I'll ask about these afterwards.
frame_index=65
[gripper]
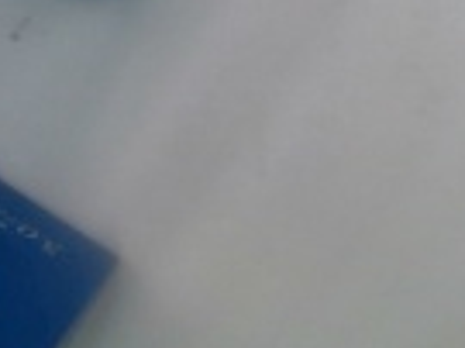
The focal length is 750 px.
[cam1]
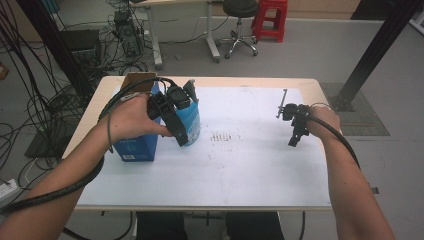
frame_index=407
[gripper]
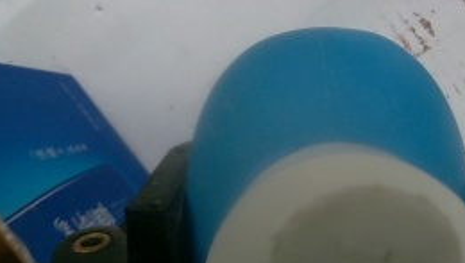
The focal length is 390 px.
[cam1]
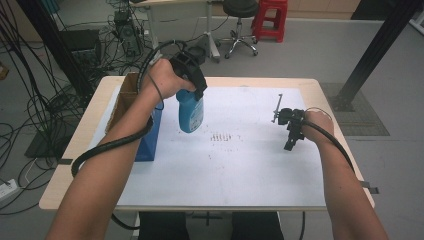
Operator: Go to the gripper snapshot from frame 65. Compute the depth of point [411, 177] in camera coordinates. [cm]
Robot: about 28.1 cm
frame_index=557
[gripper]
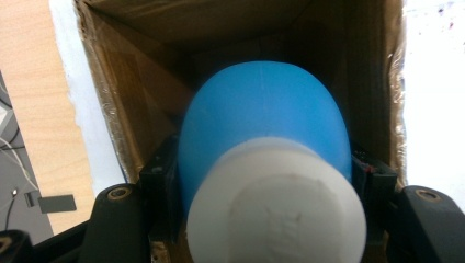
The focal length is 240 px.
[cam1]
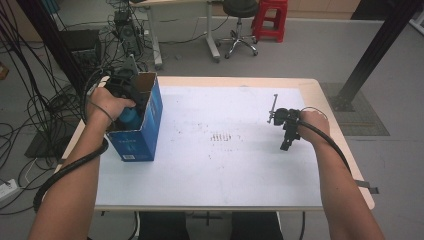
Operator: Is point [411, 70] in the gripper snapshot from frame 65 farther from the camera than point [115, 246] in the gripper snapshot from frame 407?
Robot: yes
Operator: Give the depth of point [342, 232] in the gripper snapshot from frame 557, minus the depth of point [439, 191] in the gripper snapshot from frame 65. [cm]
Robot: -22.9 cm
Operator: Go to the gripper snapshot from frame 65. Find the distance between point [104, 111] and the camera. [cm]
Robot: about 28.5 cm
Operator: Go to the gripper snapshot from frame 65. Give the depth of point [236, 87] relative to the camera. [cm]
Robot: about 28.0 cm
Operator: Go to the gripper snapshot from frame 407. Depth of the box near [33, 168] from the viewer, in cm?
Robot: about 22.4 cm
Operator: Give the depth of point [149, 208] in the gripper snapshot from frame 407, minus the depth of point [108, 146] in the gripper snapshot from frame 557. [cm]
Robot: -19.2 cm
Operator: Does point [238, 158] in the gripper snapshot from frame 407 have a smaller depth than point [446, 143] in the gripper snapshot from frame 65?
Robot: yes
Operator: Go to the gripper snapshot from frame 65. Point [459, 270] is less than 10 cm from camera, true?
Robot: no
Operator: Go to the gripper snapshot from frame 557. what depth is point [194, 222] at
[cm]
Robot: about 5.6 cm
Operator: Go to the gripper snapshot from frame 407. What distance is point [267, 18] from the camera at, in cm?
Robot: about 31.4 cm
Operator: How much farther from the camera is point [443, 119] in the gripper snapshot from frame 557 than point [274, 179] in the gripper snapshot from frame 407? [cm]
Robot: 17.6 cm
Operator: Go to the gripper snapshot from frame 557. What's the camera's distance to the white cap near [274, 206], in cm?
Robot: about 5.3 cm
